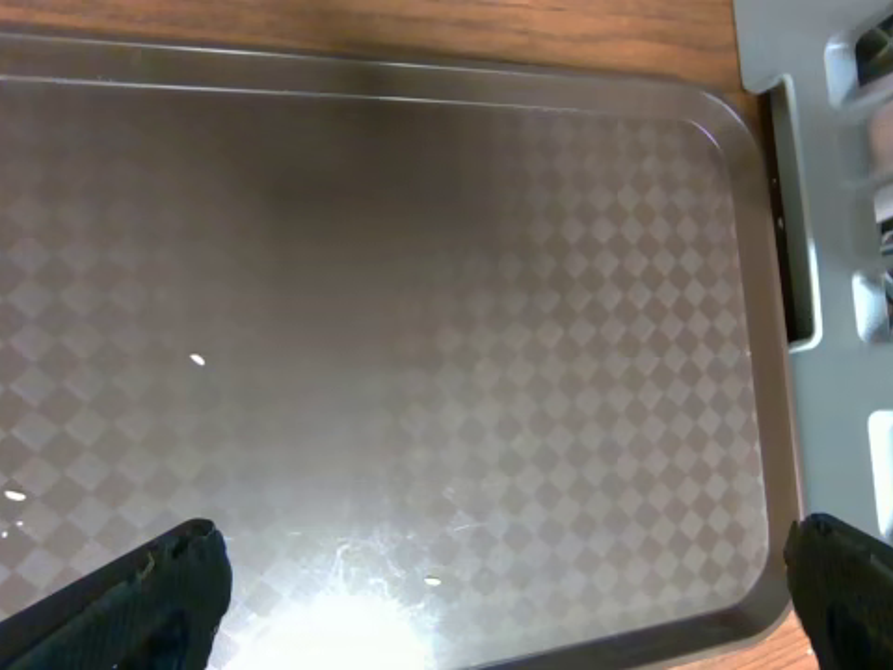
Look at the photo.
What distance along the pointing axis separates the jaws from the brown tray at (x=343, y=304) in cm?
18.3 centimetres
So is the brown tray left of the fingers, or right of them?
Left
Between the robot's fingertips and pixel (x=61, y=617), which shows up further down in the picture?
Pixel (x=61, y=617)
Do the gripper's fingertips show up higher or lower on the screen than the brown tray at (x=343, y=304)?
Lower
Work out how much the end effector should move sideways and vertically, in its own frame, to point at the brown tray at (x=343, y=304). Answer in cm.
Left: 7.3 centimetres, down: 3.6 centimetres
